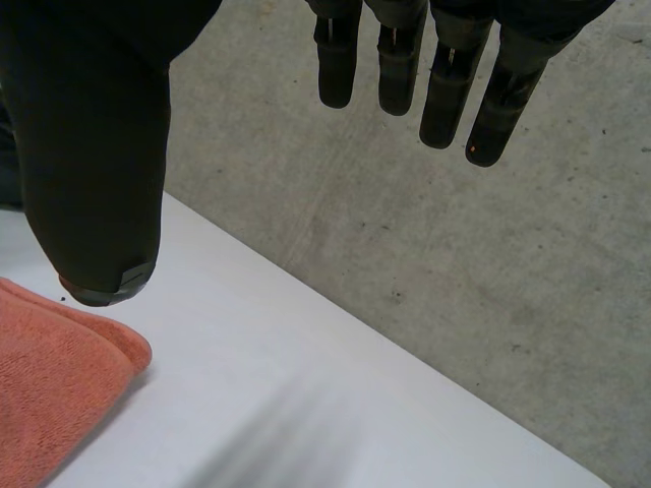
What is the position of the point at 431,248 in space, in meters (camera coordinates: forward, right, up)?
(0.667, 0.183, -0.013)

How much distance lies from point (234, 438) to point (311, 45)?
63.3 centimetres

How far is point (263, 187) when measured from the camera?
2.520 feet

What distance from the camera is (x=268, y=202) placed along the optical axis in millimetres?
769

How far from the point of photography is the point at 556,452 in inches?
24.19

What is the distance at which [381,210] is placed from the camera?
0.691 m

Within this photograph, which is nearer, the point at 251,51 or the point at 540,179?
the point at 540,179

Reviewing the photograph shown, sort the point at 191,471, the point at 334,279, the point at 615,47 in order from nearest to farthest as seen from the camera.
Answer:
1. the point at 191,471
2. the point at 615,47
3. the point at 334,279

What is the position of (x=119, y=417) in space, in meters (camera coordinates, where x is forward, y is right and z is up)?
(0.314, -0.160, -0.140)

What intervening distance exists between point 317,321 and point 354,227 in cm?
18.3

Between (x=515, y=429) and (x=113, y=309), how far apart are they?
1.981 ft

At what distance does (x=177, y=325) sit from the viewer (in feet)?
1.479

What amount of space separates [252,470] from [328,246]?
0.448m

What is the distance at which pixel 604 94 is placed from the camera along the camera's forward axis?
0.559 meters

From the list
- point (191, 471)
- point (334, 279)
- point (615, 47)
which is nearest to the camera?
point (191, 471)

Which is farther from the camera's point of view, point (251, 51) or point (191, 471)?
point (251, 51)

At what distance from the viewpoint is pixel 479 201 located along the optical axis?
0.633 metres

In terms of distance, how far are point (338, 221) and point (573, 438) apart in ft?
1.674

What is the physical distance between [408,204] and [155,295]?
415 mm

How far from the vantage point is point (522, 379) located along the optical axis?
0.636 metres

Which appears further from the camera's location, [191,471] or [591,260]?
[591,260]

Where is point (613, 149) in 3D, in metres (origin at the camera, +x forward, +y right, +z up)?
(0.562, 0.413, 0.129)

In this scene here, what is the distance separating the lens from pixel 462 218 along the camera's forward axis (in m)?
0.645
